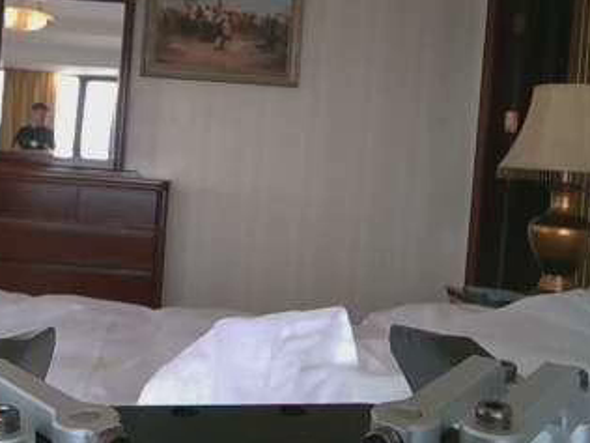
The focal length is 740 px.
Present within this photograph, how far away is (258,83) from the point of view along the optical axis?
143.96 inches

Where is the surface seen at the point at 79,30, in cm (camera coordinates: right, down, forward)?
(-104.7, -92.8, 344.2)

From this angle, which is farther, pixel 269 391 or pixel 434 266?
pixel 434 266

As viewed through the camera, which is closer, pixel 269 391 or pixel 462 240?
pixel 269 391

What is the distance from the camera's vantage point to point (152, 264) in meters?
3.183

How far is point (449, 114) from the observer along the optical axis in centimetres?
385.2

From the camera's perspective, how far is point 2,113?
3.404 metres

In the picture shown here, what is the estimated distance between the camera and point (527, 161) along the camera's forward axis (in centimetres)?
256.4

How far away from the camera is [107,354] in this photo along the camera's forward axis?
124.0 centimetres

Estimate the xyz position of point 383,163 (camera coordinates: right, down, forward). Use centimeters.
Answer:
(43.4, -29.5, 381.0)

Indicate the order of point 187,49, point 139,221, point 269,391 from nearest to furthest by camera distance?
point 269,391 → point 139,221 → point 187,49

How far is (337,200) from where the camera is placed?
3780mm

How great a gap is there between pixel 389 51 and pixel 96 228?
1725mm

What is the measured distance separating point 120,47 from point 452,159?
69.31 inches

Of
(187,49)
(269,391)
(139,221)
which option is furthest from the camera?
(187,49)

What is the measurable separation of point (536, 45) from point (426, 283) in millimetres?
1264

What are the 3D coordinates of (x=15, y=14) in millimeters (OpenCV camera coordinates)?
(-1348, -1005, 3372)

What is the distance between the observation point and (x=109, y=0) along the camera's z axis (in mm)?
3455

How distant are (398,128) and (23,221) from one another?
190.0 cm

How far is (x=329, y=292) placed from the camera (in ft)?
12.477

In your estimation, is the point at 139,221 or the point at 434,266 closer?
the point at 139,221

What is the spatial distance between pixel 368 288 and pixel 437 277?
0.357 meters

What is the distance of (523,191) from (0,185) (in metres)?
2.407
